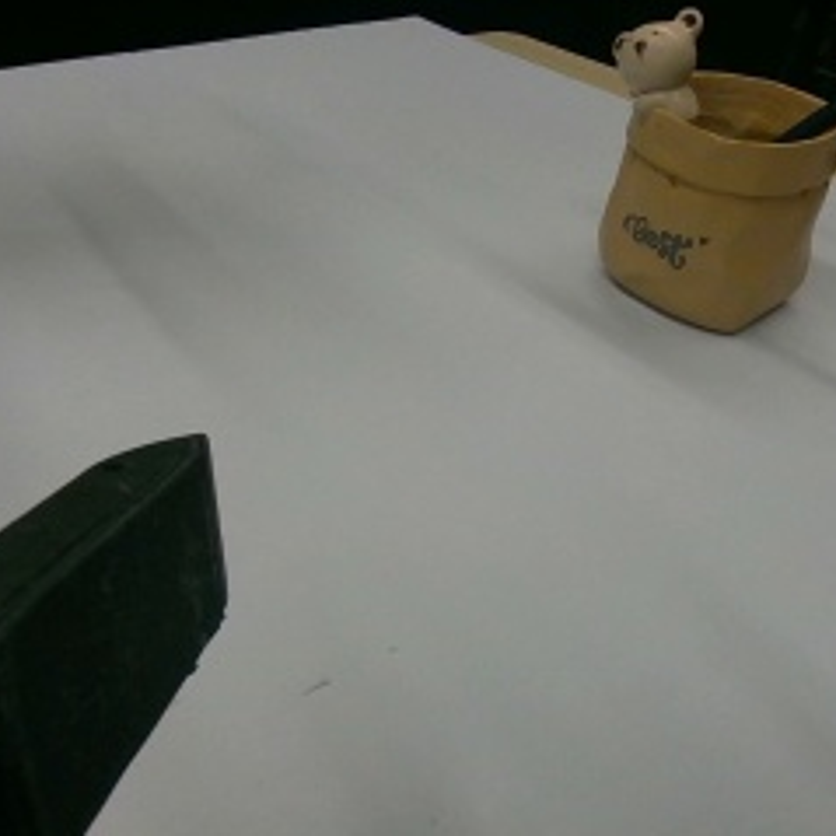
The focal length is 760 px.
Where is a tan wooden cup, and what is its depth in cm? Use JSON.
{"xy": [718, 190], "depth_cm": 26.3}
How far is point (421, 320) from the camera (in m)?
0.299
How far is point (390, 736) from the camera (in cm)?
16.8
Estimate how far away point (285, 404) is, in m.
0.256
